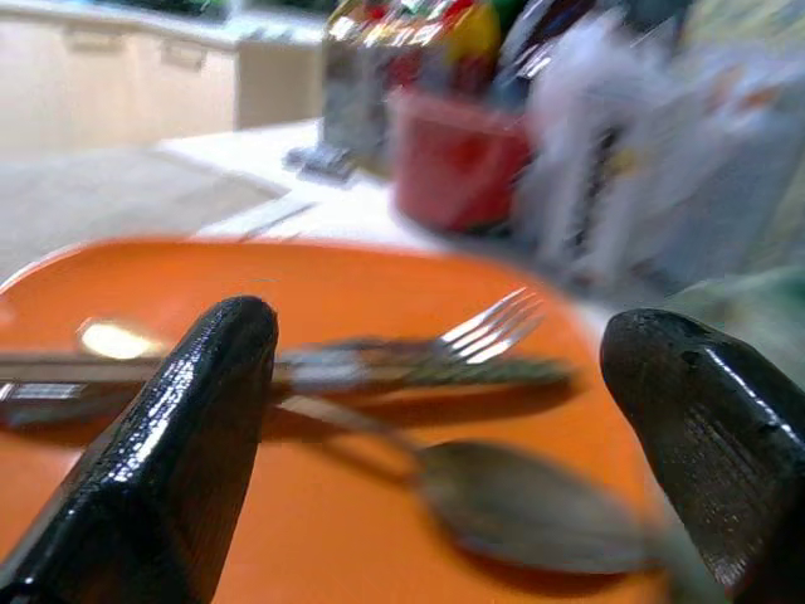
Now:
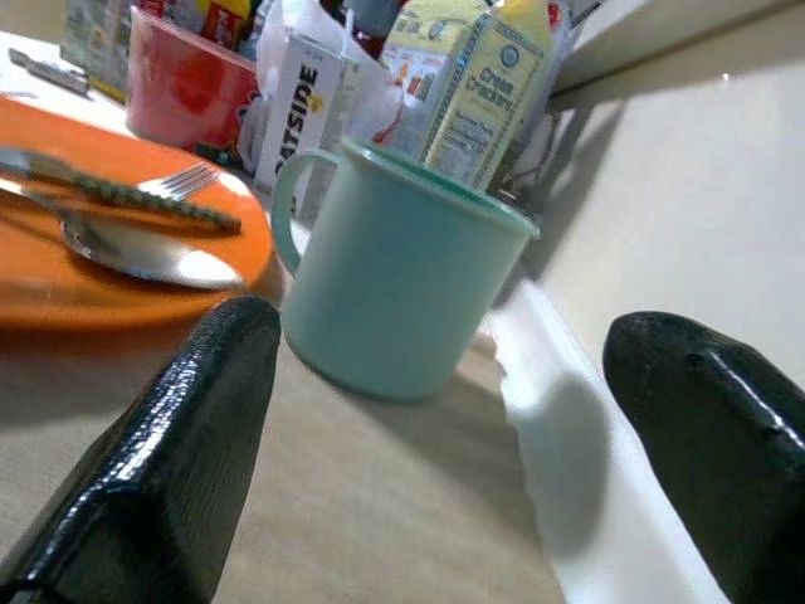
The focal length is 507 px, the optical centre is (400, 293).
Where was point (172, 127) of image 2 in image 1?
[440, 210]
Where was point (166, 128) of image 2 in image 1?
[434, 213]
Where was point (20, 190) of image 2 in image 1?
[349, 419]
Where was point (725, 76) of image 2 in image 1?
out of view
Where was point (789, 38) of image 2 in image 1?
out of view
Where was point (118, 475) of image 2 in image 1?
on the gripper
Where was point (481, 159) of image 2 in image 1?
out of view
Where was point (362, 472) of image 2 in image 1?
out of view
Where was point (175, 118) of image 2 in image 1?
[442, 201]
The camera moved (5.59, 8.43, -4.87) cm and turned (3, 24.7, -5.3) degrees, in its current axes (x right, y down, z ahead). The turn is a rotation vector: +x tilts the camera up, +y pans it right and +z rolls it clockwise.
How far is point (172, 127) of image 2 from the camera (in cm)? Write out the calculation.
Match in image 1: (440, 210)
Lens distortion: small
With the camera's turn undone = (440, 210) rotated by (-3, -24.7, 5.3) degrees = (221, 227)
Disparity in y = 227 - 127 = 100 px
Pixels from centre = 227 - 293 = -66 px
Depth = (focal length * move down - pixels from centre * move ahead) / disparity = (507 * 8.43 - (-66) * (-4.87)) / 100 = (4274.01 - 321.42) / 100 = 3952.59 / 100 = 39.5 cm
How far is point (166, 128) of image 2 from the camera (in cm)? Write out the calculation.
Match in image 1: (434, 213)
Lens distortion: small
With the camera's turn undone = (434, 213) rotated by (-3, -24.7, 5.3) degrees = (214, 229)
Disparity in y = 229 - 128 = 101 px
Pixels from centre = 229 - 293 = -64 px
Depth = (focal length * move down - pixels from centre * move ahead) / disparity = (507 * 8.43 - (-64) * (-4.87)) / 101 = (4274.01 - 311.68) / 101 = 3962.33 / 101 = 39.2 cm
